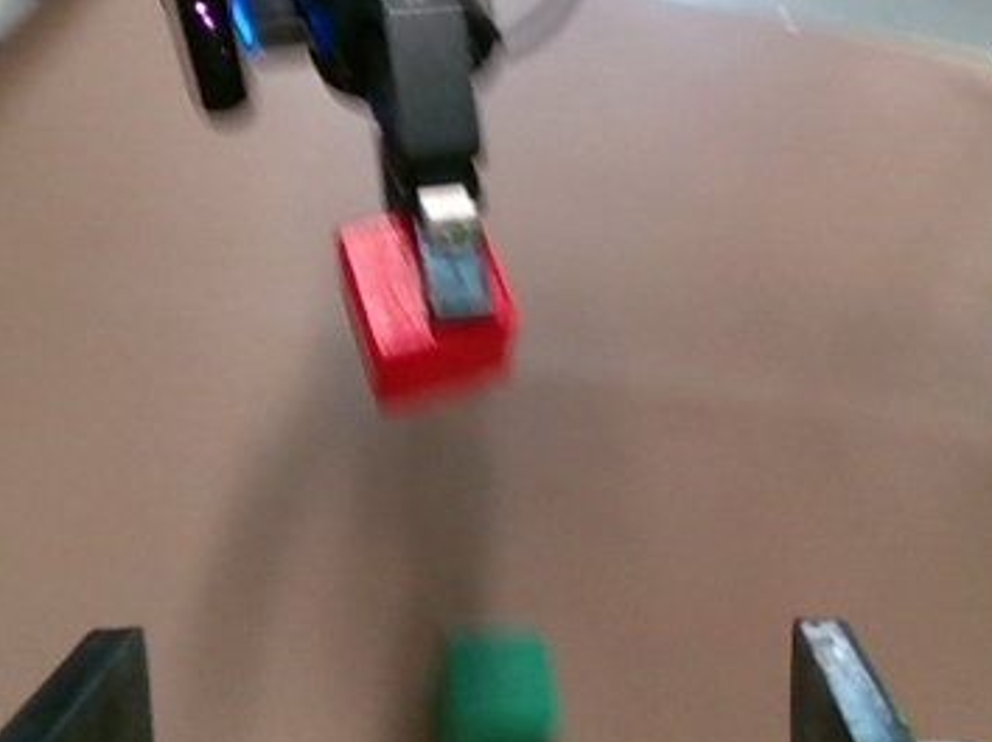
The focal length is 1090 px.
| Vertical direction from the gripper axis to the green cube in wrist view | Down |
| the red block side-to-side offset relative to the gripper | 4.0 centimeters left |
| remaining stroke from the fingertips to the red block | 26.9 centimeters |
